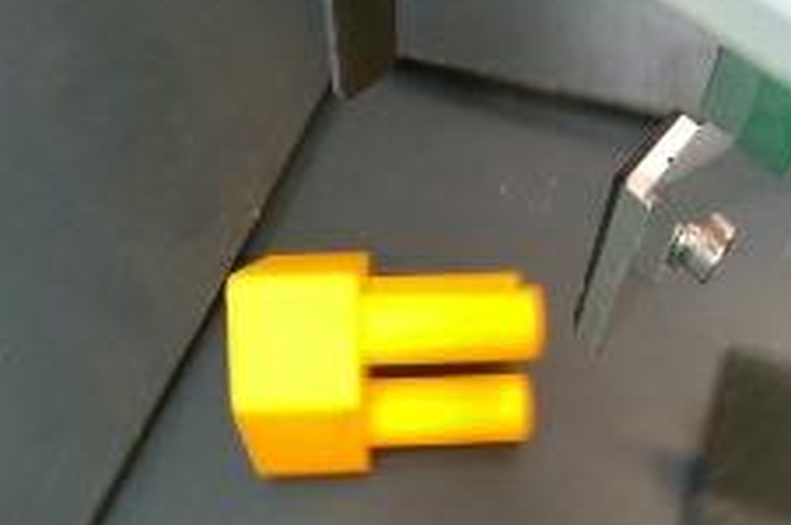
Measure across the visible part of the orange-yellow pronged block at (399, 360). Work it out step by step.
Real size ≈ 9.9 cm
Opposite edges: (233, 368), (537, 354)
Size in the image = √((537 − 233)² + (368 − 354)²) = 304 px
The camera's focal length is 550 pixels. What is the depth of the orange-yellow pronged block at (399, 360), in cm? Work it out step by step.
Depth = focal length × real size / size in the image = 550 × 9.9 / 304 = 17.9 cm
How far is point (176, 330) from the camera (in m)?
0.231
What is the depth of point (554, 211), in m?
0.267
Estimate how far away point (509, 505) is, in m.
0.203
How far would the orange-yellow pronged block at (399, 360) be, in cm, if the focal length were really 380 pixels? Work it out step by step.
Depth = focal length × real size / size in the image = 380 × 9.9 / 304 = 12.4 cm
